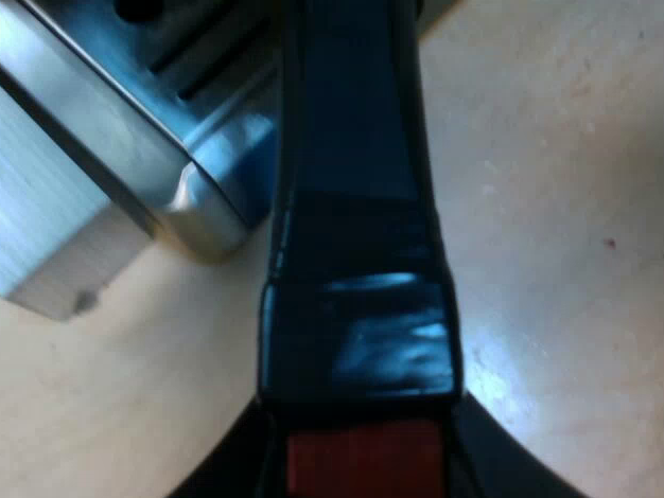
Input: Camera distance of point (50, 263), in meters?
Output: Roughly 0.235 m from the viewpoint.
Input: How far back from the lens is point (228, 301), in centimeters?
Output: Looks like 27.7 cm.
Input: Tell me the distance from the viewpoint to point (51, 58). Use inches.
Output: The camera is 9.8 in from point (51, 58).
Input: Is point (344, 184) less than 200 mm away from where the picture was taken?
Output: Yes
